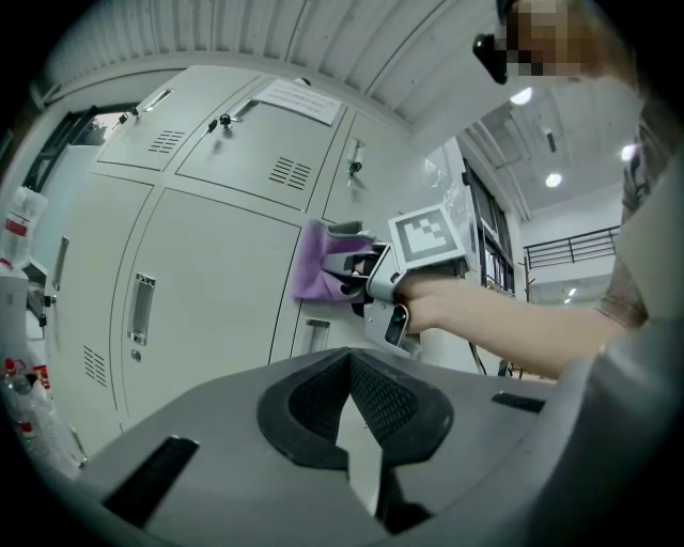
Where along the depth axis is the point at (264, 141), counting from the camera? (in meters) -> 0.253
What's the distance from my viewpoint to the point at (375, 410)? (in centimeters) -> 7.4
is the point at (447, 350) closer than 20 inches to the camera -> Yep
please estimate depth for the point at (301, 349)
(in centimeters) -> 24.0
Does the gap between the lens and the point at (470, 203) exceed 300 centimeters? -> Nope
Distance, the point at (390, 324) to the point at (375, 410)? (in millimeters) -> 101
